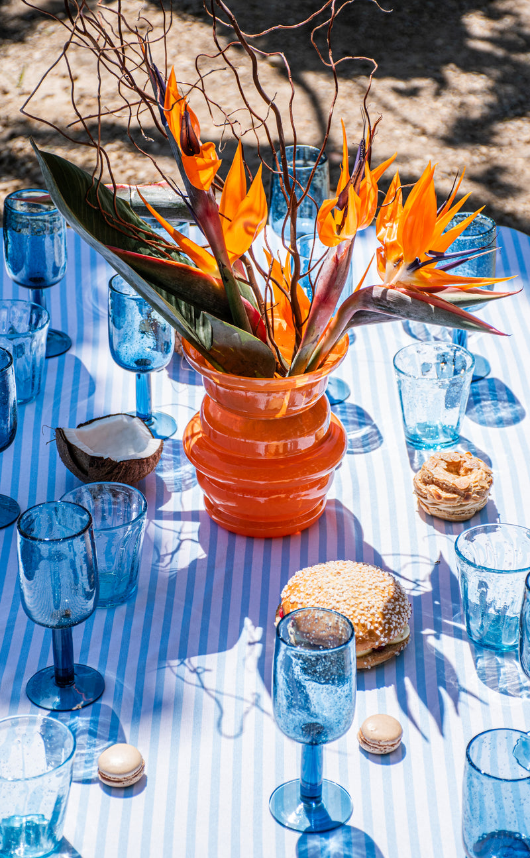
[request] Please report the distance between the lens and the blue stemmed wine glass located at [312, 712]. In meters, please. Reply in plain English.
[reply] Close to 1.12m.
[request] Taking the blue glass foot located at [311, 810] as the reference, how far behind it is the orange glass vase located at [265, 447] in depth? In meters, please. Reply in plain English.
[reply] Around 0.24m deeper.
[request] Tell me the distance from the viewpoint to the coconut half located at [109, 448]. In meters, please. Reply in plain English.
[reply] 1.55m from the camera.
[request] How far into the scene is the sesame seed bun located at [355, 603], counting from the camera? In meters, please. Reply in plain English.
[reply] Maybe 1.33m.
[request] Pixel [14, 661] and pixel [357, 504]: which one is nearer to the camera? Reply in plain English.
[reply] Pixel [14, 661], I think.
[request] Which is further into the scene, pixel [62, 313] or pixel [441, 504]? Reply in plain English.
[reply] Pixel [62, 313] is the farther one.
